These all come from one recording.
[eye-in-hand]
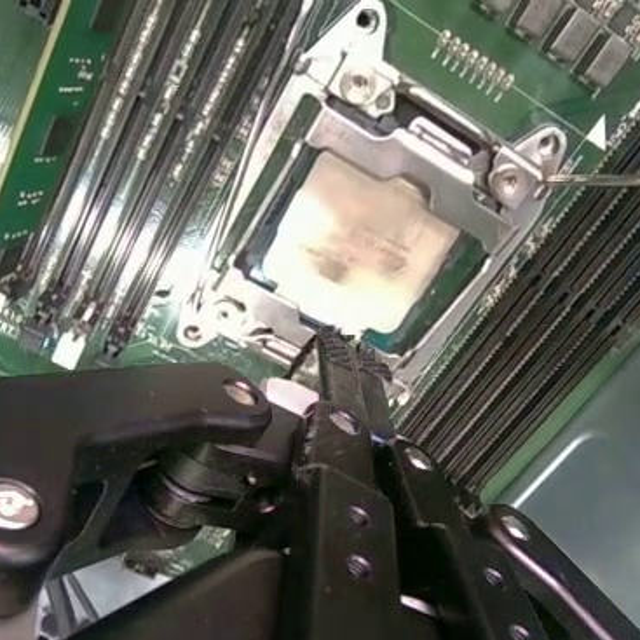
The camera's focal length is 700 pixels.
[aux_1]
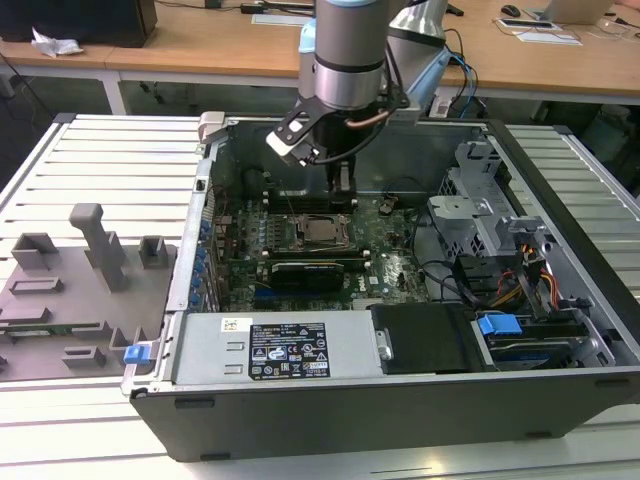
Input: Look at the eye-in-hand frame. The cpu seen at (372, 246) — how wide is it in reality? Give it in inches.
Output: 1.7 inches
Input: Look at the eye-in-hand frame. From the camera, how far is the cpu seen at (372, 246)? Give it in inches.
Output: 7.3 inches
